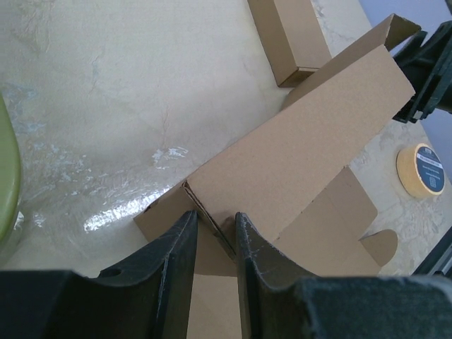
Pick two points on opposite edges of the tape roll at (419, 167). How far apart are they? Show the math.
Real size ≈ 10.2 cm
Edge pixels: (412, 146), (429, 196)
Size in pixels = √((429 − 412)² + (196 − 146)²) = 53 px
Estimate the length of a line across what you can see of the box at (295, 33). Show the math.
Real size ≈ 10.6 cm
Edge pixels: (263, 46), (319, 25)
Size in pixels = √((319 − 263)² + (46 − 25)²) = 60 px
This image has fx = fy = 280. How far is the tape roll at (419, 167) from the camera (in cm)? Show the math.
Depth = focal length × real size ÷ size in pixels = 280 × 10.2 ÷ 53 = 53.9 cm
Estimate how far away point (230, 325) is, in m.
0.310
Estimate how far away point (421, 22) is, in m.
0.638
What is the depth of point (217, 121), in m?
0.381
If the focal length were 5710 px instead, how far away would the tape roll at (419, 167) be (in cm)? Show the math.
Depth = focal length × real size ÷ size in pixels = 5710 × 10.2 ÷ 53 = 1098.9 cm
